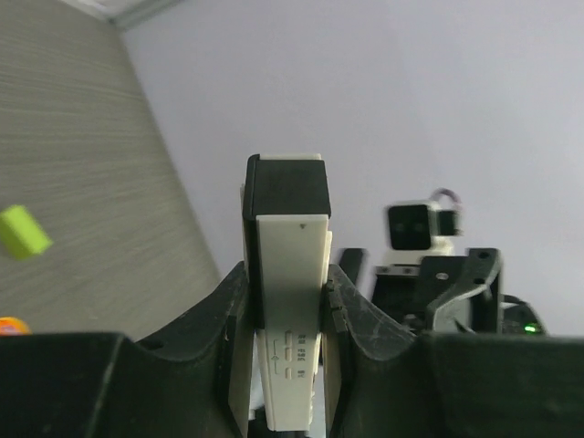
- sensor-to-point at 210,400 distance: 64 mm.
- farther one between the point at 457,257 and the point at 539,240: The point at 539,240.
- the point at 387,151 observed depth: 780 mm.
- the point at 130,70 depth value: 775 mm.
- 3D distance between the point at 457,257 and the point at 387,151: 512 mm.
